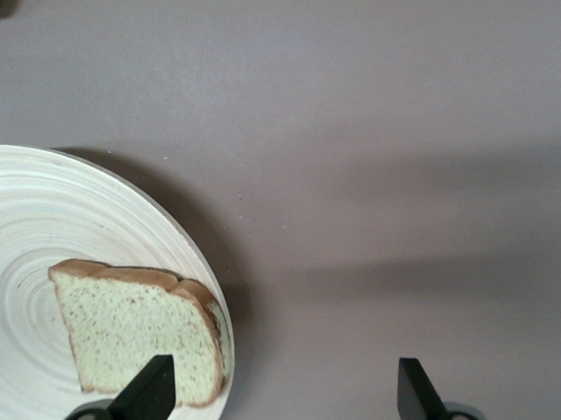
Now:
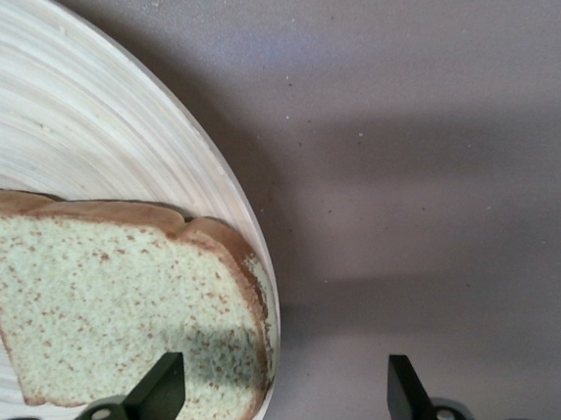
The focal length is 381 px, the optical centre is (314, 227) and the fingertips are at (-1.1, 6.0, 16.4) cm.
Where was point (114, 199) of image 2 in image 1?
[139, 266]
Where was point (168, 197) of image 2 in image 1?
[169, 266]
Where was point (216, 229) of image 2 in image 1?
[192, 287]
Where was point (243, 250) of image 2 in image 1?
[207, 298]
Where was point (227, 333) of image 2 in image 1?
[198, 346]
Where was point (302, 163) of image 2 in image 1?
[251, 243]
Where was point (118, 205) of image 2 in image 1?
[141, 271]
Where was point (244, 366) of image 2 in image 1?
[208, 366]
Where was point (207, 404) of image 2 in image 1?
[189, 390]
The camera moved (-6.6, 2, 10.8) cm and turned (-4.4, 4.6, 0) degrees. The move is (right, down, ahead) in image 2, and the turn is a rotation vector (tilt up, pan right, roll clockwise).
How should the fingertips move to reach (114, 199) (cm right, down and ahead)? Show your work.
In image 1: (139, 266)
Lens distortion: small
Corrected for the turn = (139, 266) rotated by (4.4, -4.6, 0) degrees = (101, 238)
Disparity in y = 238 - 199 = 39 px
Pixels from centre = 238 - 227 = 11 px
Depth = (focal length * move down - pixels from centre * move ahead) / disparity = (381 * 2 - 11 * 10.8) / 39 = (762 - 118.8) / 39 = 643.2 / 39 = 16.5 cm
Right of the camera ≈ -8.8 cm
Down from the camera ≈ -1.3 cm
Offset = (right, down, depth) - fingertips = (-8.8, -1.3, 16.5) - (-1.1, 6.0, 16.4) = (-7.7, -7.3, 0.1) cm
Between the fingers? no
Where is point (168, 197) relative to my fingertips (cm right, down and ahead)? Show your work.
In image 1: (169, 266)
Lens distortion: small
Corrected for the turn = (169, 266) rotated by (4.4, -4.6, 0) degrees = (134, 237)
Disparity in y = 237 - 197 = 40 px
Pixels from centre = 237 - 227 = 10 px
Depth = (focal length * move down - pixels from centre * move ahead) / disparity = (381 * 2 - 10 * 10.8) / 40 = (762 - 108) / 40 = 654 / 40 = 16.4 cm
Right of the camera = (x - centre x) * depth / focal length = (168 - 314) * 16.4 / 381 = -6.3 cm
Down from the camera = (y - centre y) * depth / focal length = (197 - 227) * 16.4 / 381 = -1.3 cm
Offset = (right, down, depth) - fingertips = (-6.3, -1.3, 16.4) - (-1.1, 6.0, 16.4) = (-5.2, -7.3, 0.0) cm
Between the fingers? no
